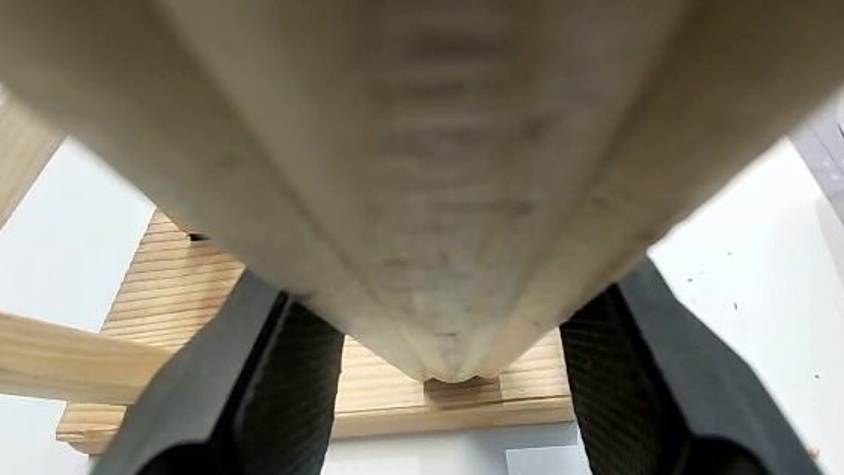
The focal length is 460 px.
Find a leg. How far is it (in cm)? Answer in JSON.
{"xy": [437, 86], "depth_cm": 3.8}
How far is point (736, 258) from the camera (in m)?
0.23
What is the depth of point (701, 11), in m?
0.04
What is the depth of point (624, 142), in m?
0.04
